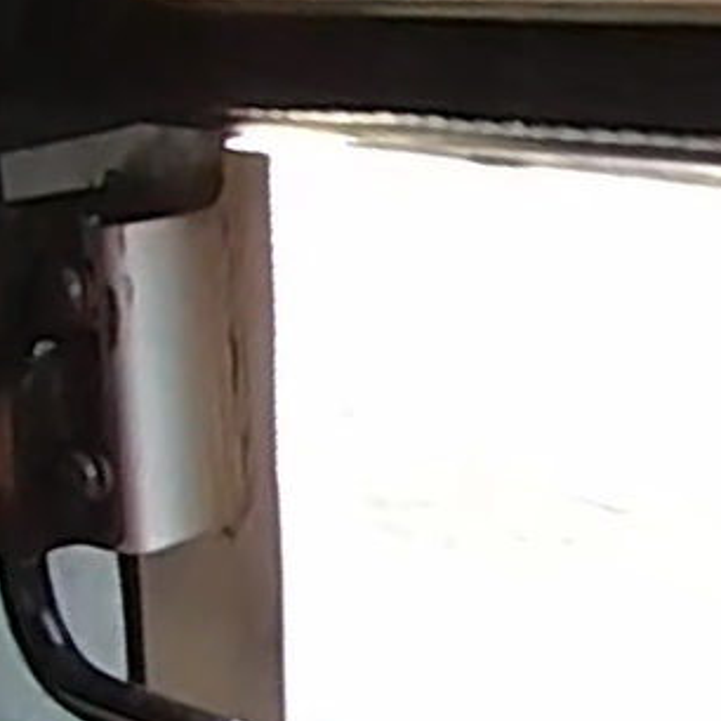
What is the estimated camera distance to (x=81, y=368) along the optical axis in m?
0.28

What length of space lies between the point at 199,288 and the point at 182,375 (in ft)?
0.05

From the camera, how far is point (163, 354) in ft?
0.94

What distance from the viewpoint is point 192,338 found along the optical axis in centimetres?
28.9

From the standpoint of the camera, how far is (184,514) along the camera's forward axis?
29.8cm

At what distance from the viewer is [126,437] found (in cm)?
28.5

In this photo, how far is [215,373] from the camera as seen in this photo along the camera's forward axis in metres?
0.29

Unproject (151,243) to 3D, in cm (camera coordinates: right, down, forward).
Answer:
(-3.6, -2.0, 28.3)

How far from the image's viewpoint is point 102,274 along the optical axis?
0.917 ft

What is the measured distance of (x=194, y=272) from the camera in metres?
0.29

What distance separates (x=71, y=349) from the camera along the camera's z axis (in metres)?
0.28

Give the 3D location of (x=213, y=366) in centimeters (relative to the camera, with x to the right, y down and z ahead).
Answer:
(-2.6, 0.1, 29.2)

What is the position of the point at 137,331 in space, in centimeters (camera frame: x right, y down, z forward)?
(-3.9, -0.5, 28.3)
